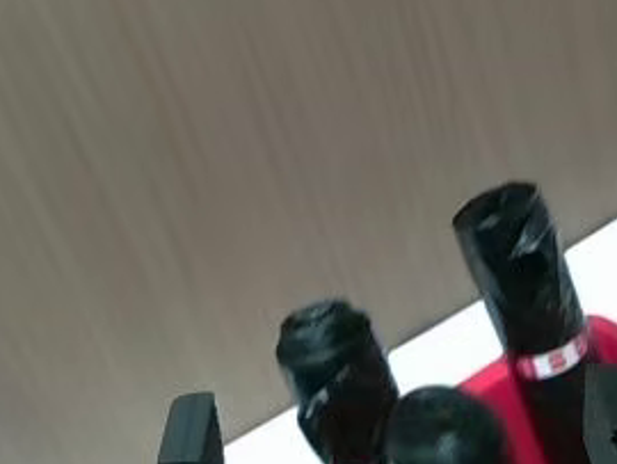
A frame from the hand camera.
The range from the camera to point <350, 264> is 58.8 centimeters.
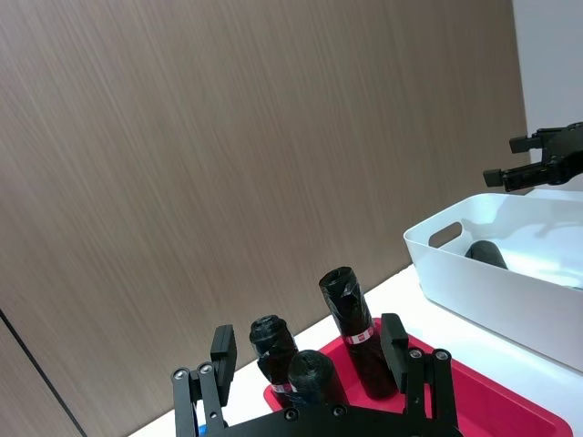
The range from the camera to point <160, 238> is 49.1 centimeters.
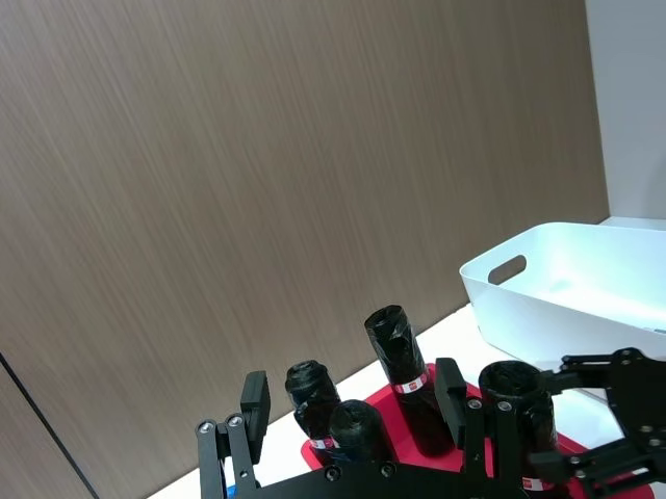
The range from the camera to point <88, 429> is 46.5 centimeters.
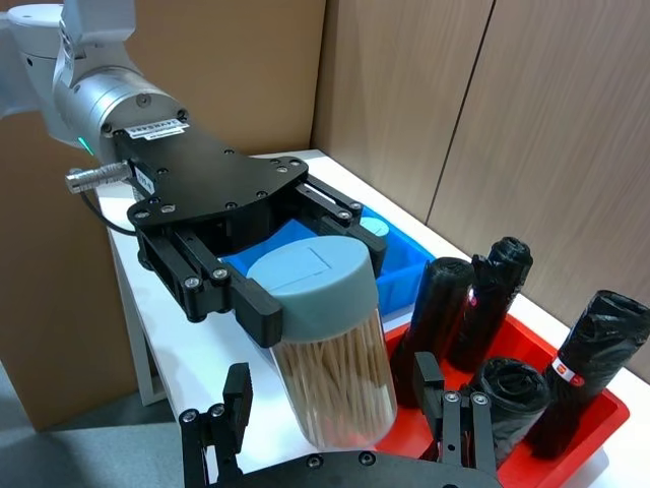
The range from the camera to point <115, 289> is 86.4 centimeters.
